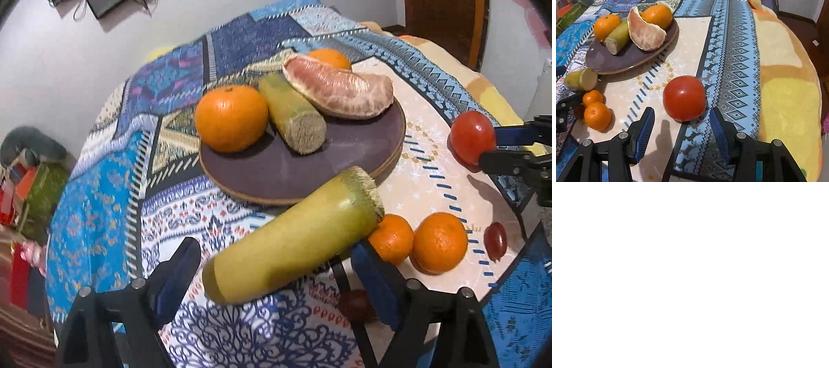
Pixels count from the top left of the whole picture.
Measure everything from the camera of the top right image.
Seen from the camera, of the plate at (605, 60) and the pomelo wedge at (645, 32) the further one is the plate.
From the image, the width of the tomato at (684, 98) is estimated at 4.5 centimetres.
